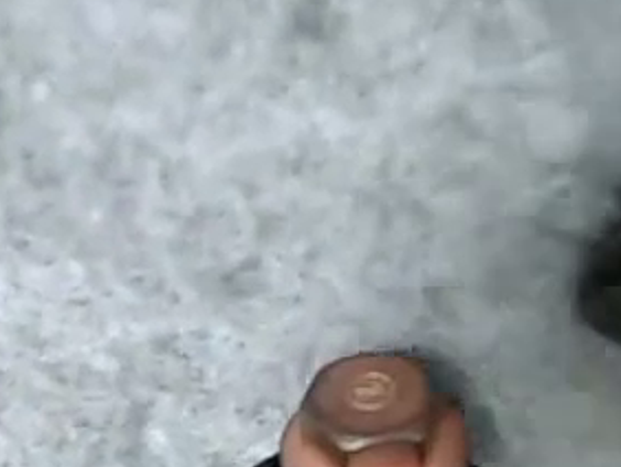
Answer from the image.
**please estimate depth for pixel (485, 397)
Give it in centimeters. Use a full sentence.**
Relative to the camera, pixel (485, 397) sits at a depth of 12.3 centimeters.

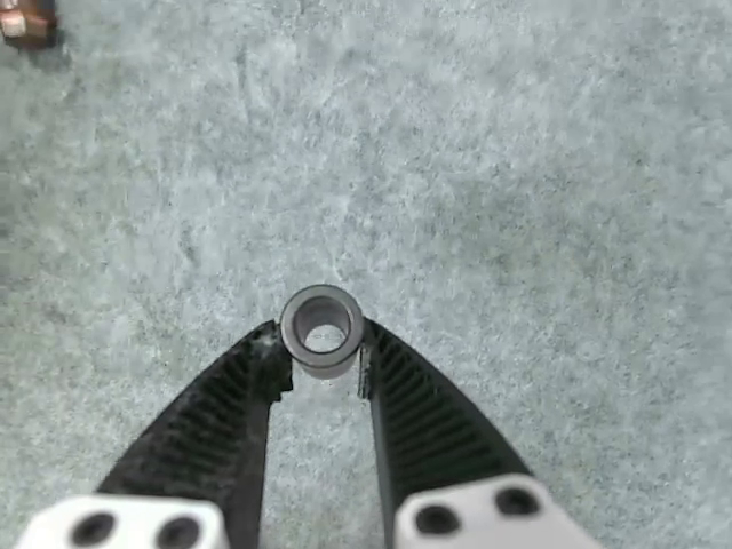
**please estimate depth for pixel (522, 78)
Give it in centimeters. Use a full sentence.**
Relative to the camera, pixel (522, 78) sits at a depth of 21.5 centimeters.

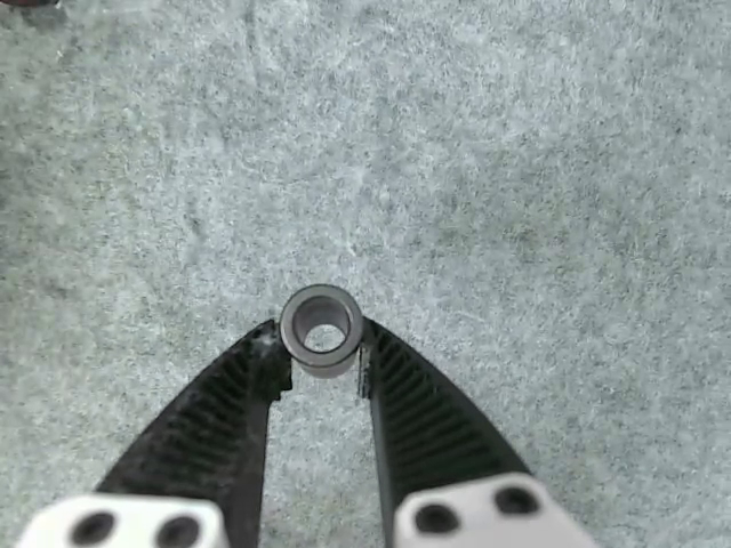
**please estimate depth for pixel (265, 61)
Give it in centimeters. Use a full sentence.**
Relative to the camera, pixel (265, 61) sits at a depth of 18.5 centimeters.

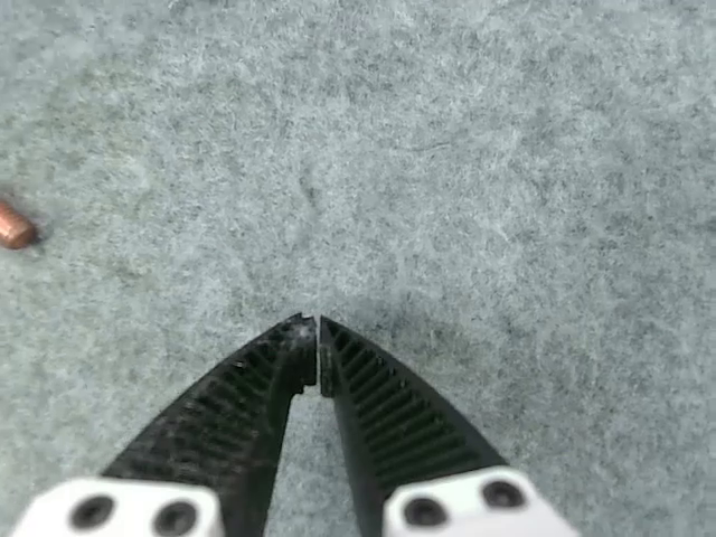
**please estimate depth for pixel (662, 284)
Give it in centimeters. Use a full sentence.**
Relative to the camera, pixel (662, 284) sits at a depth of 15.7 centimeters.

